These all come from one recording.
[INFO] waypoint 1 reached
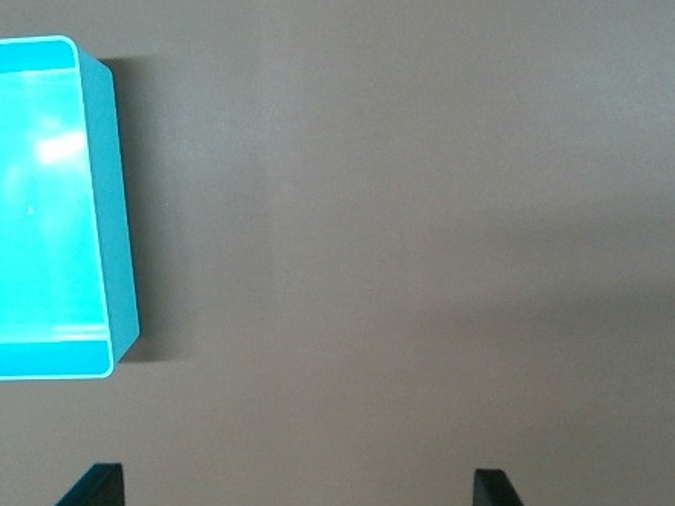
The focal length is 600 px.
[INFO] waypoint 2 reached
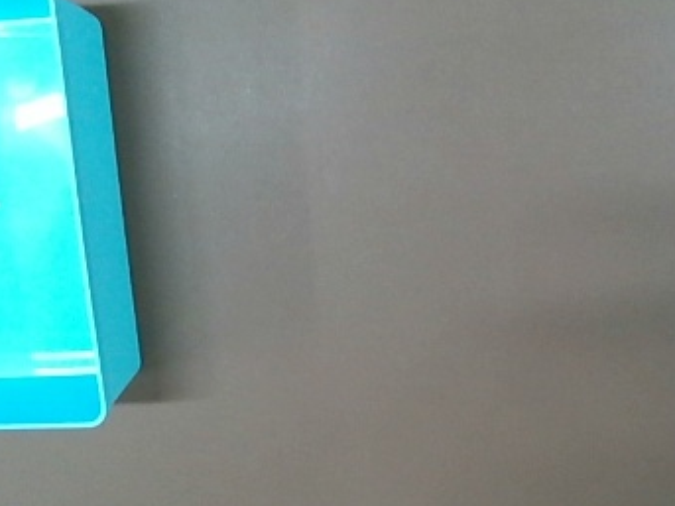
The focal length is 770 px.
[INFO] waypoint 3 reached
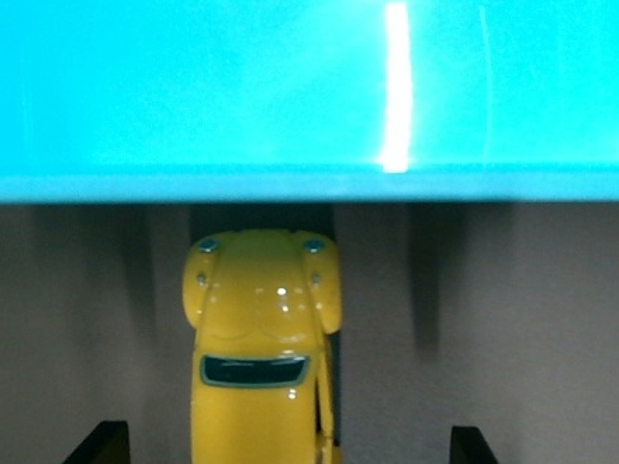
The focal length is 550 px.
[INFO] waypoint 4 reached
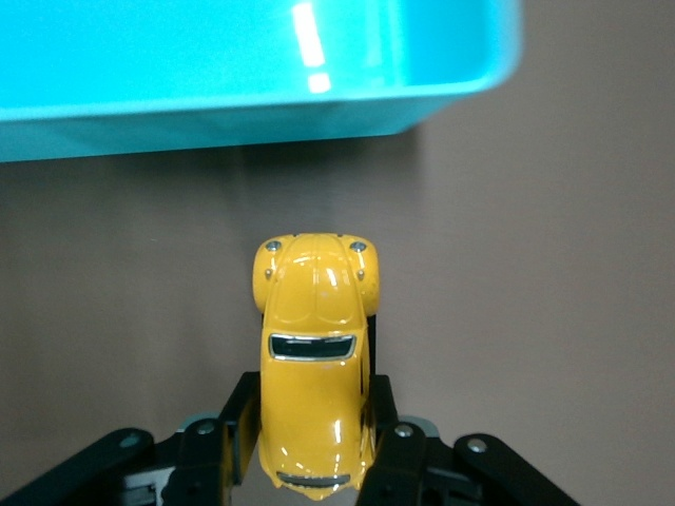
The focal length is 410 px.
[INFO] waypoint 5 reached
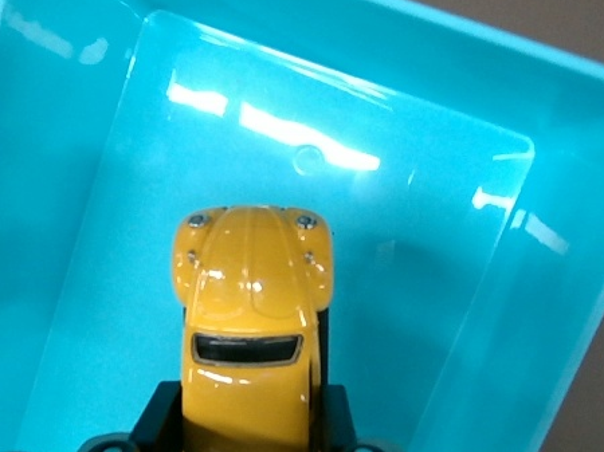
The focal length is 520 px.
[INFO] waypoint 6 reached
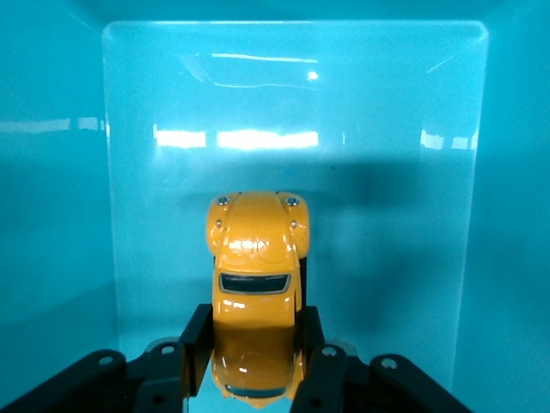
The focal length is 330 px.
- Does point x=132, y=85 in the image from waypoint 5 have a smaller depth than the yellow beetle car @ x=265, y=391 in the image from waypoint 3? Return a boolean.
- false
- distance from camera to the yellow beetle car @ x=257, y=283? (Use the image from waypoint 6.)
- 5.5 inches
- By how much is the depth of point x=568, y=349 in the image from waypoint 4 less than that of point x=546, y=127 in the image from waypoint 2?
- 14.0 inches
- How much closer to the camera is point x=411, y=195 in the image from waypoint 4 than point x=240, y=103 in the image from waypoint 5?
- 1.9 inches
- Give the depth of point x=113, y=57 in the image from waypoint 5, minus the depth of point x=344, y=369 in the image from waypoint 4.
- 5.0 inches
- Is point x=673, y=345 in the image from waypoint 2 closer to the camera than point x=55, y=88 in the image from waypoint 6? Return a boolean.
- false
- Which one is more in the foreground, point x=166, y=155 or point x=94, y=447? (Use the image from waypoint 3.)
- point x=94, y=447
